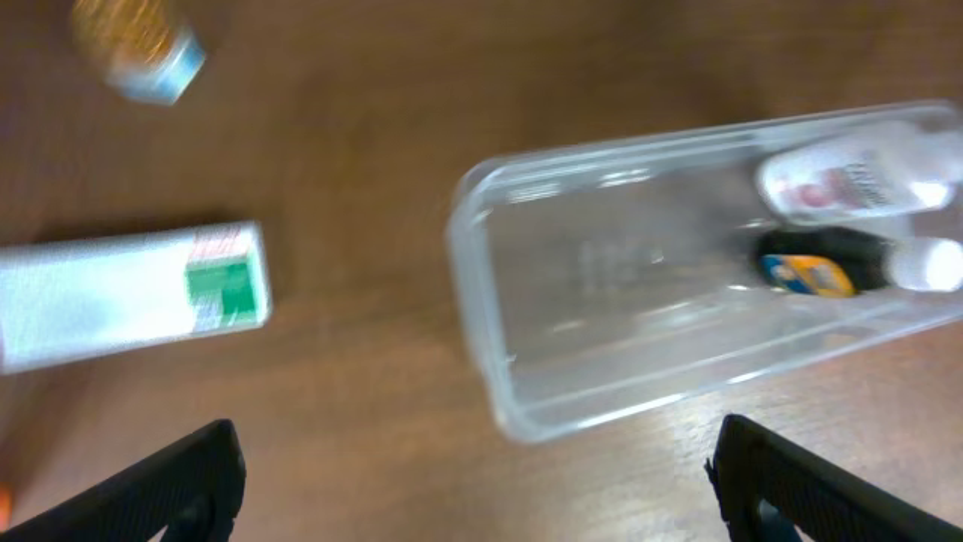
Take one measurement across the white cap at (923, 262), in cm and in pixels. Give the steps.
Actual span ~ 3.0 cm
Opposite edges: (923, 238), (923, 291)
Span in pixels = 291 - 238 = 53 px
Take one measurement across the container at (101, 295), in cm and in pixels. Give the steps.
Actual span ~ 5.8 cm
Opposite edges: (124, 236), (137, 347)
Span in pixels = sqrt((137 - 124)**2 + (347 - 236)**2) = 112 px
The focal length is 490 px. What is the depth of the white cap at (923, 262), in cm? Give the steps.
Distance from the camera = focal length * actual span / span in pixels = 490 * 3.0 / 53 = 27.7 cm
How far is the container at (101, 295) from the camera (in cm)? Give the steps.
Distance from the camera = focal length * actual span / span in pixels = 490 * 5.8 / 112 = 25.4 cm
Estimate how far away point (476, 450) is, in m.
0.323
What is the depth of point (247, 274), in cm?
26.5
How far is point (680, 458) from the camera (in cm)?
36.1
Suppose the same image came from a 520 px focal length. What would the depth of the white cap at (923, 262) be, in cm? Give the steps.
Distance from the camera = focal length * actual span / span in pixels = 520 * 3.0 / 53 = 29.4 cm
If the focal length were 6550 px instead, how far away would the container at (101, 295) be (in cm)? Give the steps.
Distance from the camera = focal length * actual span / span in pixels = 6550 * 5.8 / 112 = 339.2 cm
